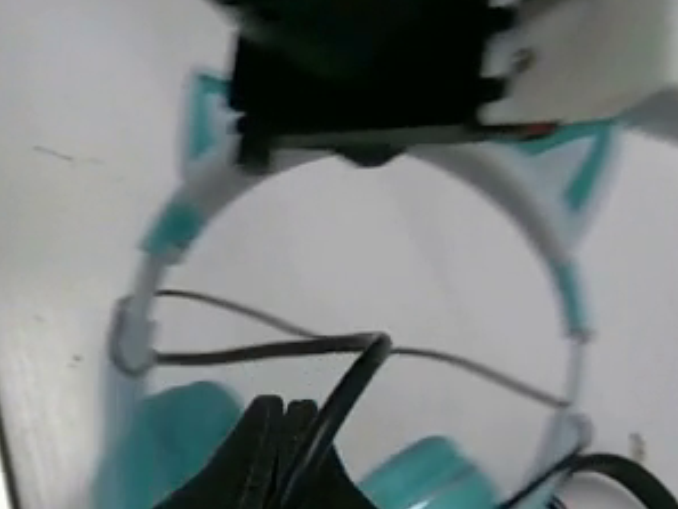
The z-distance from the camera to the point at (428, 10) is 9.1 inches.
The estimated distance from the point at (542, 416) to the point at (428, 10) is 15.8 inches.
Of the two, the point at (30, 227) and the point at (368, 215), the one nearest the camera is the point at (30, 227).
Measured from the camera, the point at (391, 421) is 21.3 inches away.
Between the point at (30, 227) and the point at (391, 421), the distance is 9.6 inches.
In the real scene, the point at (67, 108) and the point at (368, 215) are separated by 8.3 inches, point to point.
